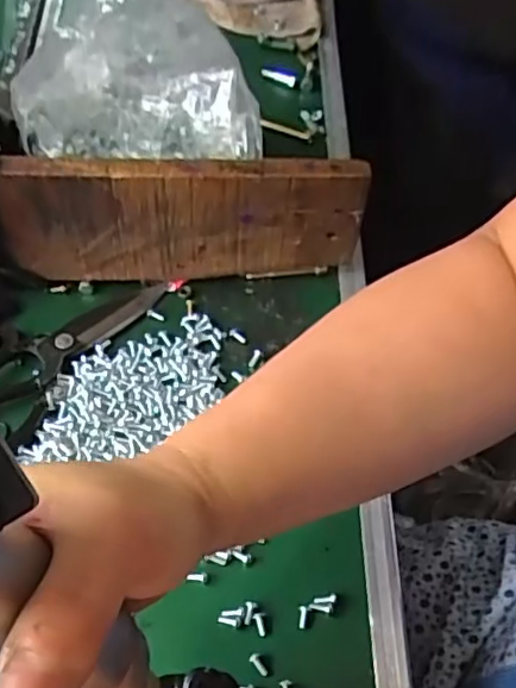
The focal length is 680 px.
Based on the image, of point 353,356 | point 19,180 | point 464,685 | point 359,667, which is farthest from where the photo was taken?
point 19,180

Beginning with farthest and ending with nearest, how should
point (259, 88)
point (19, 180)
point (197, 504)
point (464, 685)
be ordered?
point (259, 88)
point (19, 180)
point (464, 685)
point (197, 504)

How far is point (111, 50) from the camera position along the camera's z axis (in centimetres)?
48.7

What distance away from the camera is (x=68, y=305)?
513 mm

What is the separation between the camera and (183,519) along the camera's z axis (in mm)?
202

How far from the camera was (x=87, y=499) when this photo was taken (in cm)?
17.2

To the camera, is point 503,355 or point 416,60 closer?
point 503,355

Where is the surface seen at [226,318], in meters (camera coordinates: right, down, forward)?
(-0.024, -0.014, 0.497)

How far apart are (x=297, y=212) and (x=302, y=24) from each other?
36.0 centimetres

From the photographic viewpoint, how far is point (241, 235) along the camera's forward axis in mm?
478

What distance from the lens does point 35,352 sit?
46.5 centimetres

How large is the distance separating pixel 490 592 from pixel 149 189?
337 mm

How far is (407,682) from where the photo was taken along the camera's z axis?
339 mm

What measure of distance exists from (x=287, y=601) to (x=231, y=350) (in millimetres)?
184

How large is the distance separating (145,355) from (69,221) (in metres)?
0.099

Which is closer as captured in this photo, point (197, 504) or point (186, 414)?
point (197, 504)

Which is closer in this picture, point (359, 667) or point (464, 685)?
point (359, 667)

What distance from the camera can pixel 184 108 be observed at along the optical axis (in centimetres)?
47.8

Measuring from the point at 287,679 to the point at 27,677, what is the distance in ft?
0.737

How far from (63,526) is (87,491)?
1.4cm

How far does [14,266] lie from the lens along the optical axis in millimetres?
497

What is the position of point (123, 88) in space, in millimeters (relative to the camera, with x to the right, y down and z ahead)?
(-89, -158, 483)

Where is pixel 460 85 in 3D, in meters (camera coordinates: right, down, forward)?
(0.209, -0.258, 0.812)
